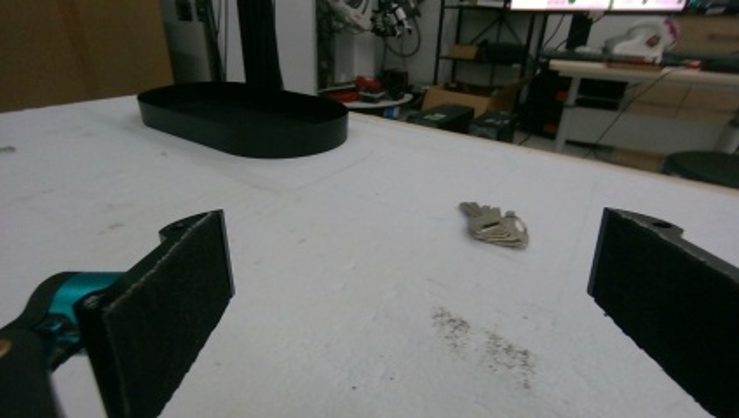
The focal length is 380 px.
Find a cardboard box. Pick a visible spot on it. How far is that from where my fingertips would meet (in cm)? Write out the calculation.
Where the fingertips would meet: pixel (399, 230), depth ≈ 11.2 cm
Cardboard box: pixel (488, 100), depth ≈ 237.5 cm
Ahead = object depth − fingertip depth = 237.5 − 11.2 = 226.3 cm
Right of the fingertips ≈ 74.2 cm
Down from the fingertips ≈ -68.6 cm
Straight-line distance = √(ahead² + right² + down²) = √(226.3² + 74.2² + (-68.6)²) = 247.8 cm
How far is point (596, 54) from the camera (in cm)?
132.7
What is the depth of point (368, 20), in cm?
282.9
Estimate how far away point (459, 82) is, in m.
2.921
